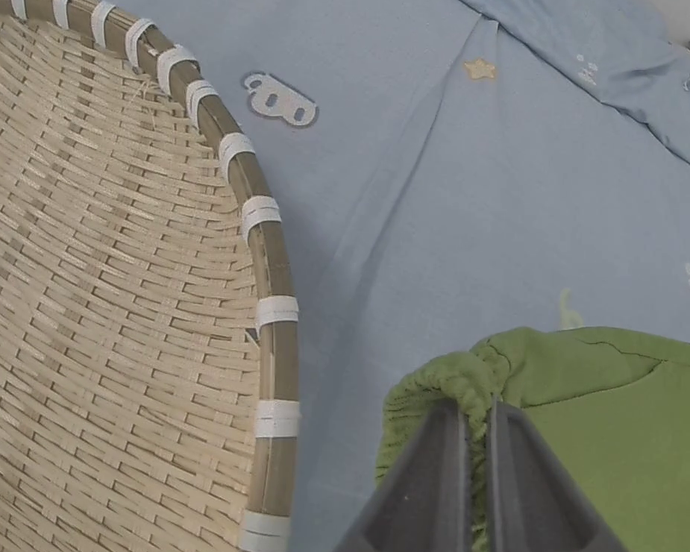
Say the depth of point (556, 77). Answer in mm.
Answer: 344 millimeters.
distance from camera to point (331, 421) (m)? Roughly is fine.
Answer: 0.17 meters.
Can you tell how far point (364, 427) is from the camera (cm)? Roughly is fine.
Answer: 17 centimeters.
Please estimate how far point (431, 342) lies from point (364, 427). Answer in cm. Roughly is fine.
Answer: 5 centimeters.
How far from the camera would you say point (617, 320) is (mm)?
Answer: 230 millimeters.
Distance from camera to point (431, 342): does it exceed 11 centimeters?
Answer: Yes.
